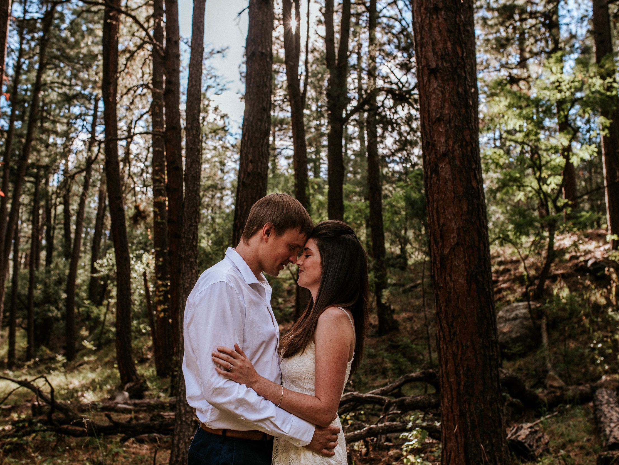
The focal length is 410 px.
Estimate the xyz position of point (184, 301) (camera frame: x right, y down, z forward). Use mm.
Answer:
(-1371, 748, 4487)

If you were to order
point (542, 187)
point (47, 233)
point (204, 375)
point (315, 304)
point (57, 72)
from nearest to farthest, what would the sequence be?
point (204, 375) < point (315, 304) < point (542, 187) < point (57, 72) < point (47, 233)

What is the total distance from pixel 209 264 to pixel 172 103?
6.85m

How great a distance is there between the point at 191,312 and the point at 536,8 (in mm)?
18506

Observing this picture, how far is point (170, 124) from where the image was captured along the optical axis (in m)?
8.07

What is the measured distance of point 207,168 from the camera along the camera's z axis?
60.2 ft

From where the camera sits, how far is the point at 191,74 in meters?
5.02

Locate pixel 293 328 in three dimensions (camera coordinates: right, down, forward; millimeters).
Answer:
(-102, 585, 2523)

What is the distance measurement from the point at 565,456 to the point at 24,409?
9.32m

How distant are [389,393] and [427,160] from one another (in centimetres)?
382

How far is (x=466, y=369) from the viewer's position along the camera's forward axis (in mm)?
3165

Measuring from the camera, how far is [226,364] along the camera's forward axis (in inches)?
71.7

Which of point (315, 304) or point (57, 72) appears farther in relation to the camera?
point (57, 72)

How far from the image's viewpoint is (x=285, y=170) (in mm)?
18847

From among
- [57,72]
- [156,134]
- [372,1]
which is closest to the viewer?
[156,134]

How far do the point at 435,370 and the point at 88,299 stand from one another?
21477mm

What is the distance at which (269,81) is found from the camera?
4.94 m

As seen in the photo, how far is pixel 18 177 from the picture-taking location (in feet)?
48.4

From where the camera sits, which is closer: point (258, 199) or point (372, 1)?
point (258, 199)

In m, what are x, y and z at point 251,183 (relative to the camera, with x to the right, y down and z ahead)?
(-0.66, -0.56, 4.68)

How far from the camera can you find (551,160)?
908 centimetres

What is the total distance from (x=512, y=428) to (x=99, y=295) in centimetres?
2439
